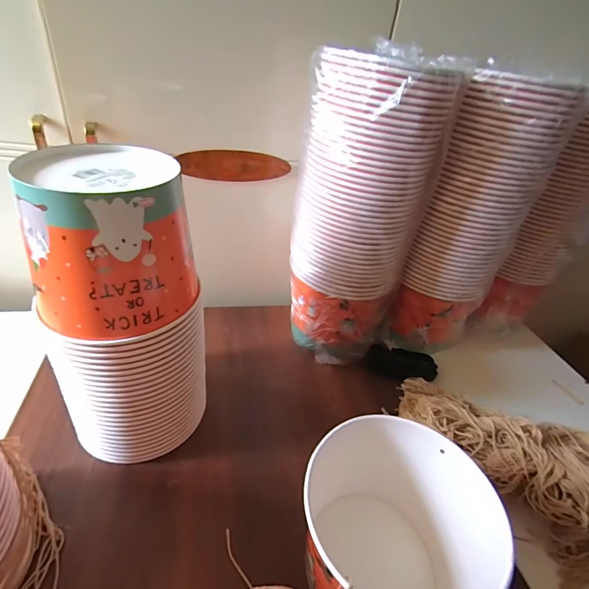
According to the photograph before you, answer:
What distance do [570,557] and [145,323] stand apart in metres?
0.51

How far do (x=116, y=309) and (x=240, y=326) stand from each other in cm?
34.7

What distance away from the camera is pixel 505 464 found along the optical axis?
17.39 inches

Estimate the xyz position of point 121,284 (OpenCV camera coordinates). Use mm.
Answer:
(-147, -9, 305)

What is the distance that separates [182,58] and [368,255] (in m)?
0.48

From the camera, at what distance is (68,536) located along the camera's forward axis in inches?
14.17

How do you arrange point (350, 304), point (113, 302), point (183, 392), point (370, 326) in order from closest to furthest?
1. point (113, 302)
2. point (183, 392)
3. point (350, 304)
4. point (370, 326)

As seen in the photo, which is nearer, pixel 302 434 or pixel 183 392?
pixel 183 392

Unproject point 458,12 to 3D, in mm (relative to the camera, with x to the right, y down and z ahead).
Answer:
(483, -834, 1060)

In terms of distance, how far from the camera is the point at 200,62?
0.63 m

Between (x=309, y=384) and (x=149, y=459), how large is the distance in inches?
9.76

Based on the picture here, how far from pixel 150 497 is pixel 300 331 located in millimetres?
326

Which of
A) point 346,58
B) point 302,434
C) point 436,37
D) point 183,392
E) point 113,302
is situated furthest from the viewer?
point 436,37

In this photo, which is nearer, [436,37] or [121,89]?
[121,89]

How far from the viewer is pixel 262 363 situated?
0.59 m

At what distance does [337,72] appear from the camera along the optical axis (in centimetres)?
40.2

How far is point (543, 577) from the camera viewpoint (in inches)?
15.20

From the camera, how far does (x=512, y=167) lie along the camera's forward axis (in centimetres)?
44.2

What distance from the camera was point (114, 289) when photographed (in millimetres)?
305

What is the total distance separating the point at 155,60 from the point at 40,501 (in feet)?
2.16

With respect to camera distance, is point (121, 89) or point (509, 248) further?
point (121, 89)

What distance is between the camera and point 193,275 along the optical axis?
40.1 centimetres

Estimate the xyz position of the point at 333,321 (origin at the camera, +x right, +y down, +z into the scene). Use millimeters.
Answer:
(61, 42, 560)
